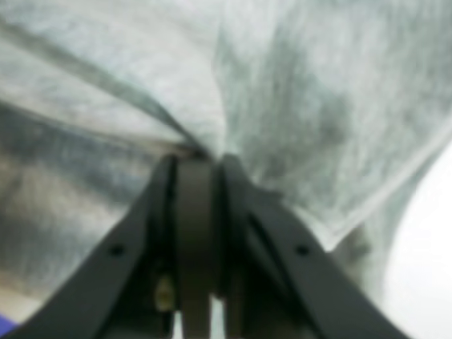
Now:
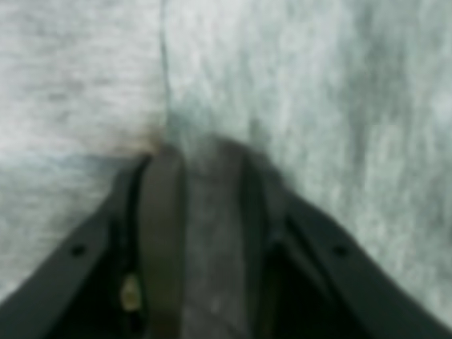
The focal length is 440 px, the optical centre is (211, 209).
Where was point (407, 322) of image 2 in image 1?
on the gripper
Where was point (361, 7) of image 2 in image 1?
out of view
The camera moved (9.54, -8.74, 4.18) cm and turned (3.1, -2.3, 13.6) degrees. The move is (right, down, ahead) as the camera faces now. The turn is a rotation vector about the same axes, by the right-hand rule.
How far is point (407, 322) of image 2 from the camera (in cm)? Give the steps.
Match in image 1: it moves with the camera, so can't triangulate
Estimated depth: about 6.3 cm
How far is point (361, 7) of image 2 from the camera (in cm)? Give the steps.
Match in image 1: out of view, so can't triangulate
Estimated depth: about 10.7 cm
